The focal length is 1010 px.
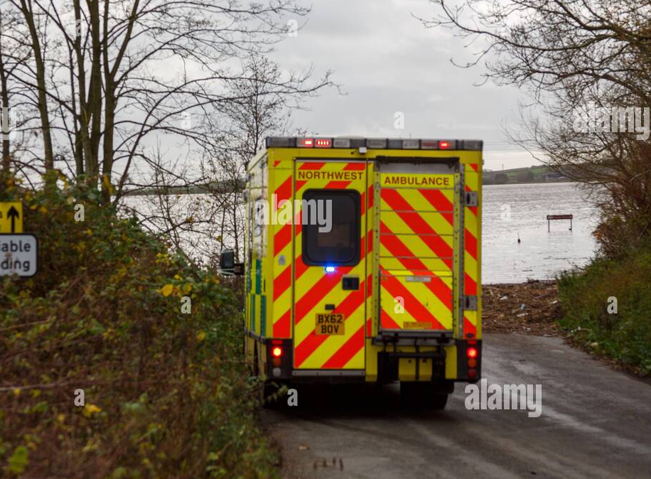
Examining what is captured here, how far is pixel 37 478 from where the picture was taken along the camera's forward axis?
17.4 ft

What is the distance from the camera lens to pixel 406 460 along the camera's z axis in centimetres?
955

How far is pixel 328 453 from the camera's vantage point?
9.87 meters

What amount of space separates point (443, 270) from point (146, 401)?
5.16m

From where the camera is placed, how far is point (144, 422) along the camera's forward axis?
21.9 ft

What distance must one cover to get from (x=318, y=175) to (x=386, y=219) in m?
0.94

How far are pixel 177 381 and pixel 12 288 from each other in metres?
2.67

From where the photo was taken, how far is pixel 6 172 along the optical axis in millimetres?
11389

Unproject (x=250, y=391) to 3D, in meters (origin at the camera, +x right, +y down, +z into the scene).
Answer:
(-0.76, 1.54, 10.24)

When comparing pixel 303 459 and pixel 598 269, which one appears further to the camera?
pixel 598 269

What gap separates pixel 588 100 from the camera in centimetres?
2179

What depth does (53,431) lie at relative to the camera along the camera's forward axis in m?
6.25

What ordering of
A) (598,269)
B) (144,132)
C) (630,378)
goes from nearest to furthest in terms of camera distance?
(630,378)
(144,132)
(598,269)

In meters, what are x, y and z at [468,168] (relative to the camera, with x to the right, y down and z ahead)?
(1.68, -0.83, 11.96)

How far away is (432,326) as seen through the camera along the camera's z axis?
11733mm

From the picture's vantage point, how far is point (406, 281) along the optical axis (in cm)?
1179

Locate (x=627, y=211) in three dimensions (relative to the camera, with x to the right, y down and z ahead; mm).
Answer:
(8318, -773, 28267)

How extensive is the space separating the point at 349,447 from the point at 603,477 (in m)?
2.57

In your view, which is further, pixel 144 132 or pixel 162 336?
pixel 144 132

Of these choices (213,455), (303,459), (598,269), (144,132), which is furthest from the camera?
(598,269)

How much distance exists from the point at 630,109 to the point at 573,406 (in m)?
11.6

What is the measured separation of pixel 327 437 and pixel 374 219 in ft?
8.62

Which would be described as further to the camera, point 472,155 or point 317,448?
point 472,155
